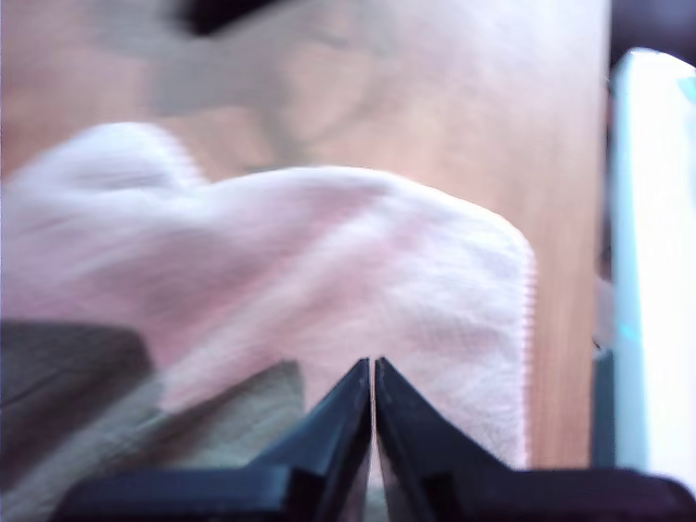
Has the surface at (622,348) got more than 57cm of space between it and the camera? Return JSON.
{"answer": false}
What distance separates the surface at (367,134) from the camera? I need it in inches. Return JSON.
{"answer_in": 10.2}
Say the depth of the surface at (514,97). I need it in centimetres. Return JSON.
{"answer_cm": 31.1}
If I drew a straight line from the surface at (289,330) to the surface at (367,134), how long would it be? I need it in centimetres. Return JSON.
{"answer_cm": 11.8}
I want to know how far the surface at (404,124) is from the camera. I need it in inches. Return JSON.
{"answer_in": 10.7}
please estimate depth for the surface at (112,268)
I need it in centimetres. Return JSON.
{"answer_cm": 18.1}
